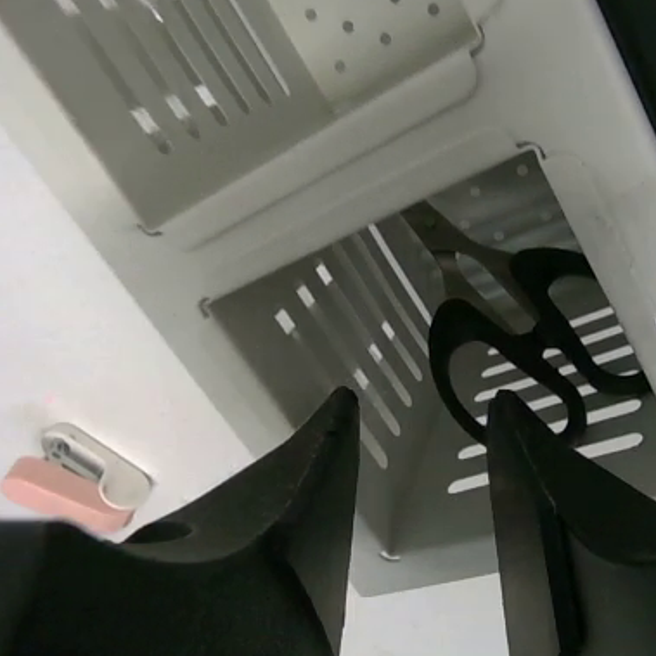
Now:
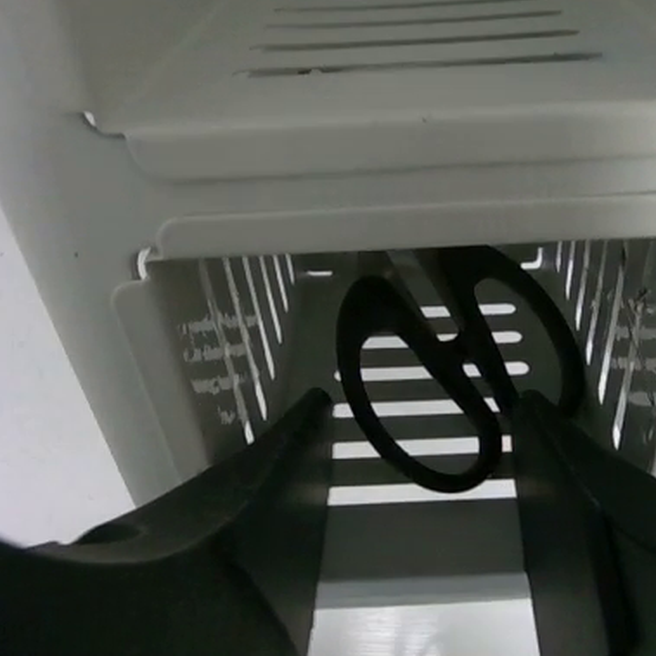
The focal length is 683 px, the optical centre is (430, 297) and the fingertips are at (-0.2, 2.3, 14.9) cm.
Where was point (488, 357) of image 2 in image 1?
[564, 338]
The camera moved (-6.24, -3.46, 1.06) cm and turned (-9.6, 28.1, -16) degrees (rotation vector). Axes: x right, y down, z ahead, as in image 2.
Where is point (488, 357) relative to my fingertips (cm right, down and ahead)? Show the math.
In image 1: (564, 338)
Lens distortion: small
With the camera's turn undone = (564, 338) rotated by (9.6, -28.1, 16) degrees = (224, 210)
Parallax in x = 224 - 488 = -264 px
Pixels from centre = 224 - 430 = -206 px
Depth = (focal length × move right - pixels from centre × move ahead) / parallax = (683 × (-6.24) - (-206) × 1.06) / (-264) = (-4261.92 - (-218.36)) / (-264) = -4043.56 / (-264) = 15.3 cm
Right of the camera = (x - centre x) × depth / focal length = (488 - 430) × 15.3 / 683 = 1.3 cm
Down from the camera = (y - centre y) × depth / focal length = (357 - 297) × 15.3 / 683 = 1.3 cm
Offset = (right, down, depth) - fingertips = (1.3, 1.3, 15.3) - (-0.2, 2.3, 14.9) = (1.5, -1.0, 0.4) cm
If I closed now, would that point be between the fingertips? maybe
